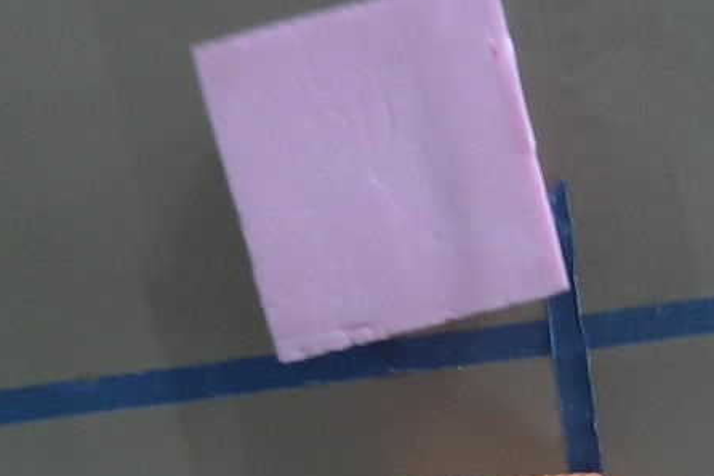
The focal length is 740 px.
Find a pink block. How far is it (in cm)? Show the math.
Location: (381, 185)
Edges: (341, 7), (426, 327)
Size in the image = √((426 - 341)² + (327 - 7)²) = 331 px
True size ≈ 6.5 cm
Depth = focal length · true size / size in the image = 740 · 6.5 / 331 = 14.5 cm
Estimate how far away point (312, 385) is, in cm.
20.6
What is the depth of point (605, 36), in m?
0.203
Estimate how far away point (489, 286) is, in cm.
14.8
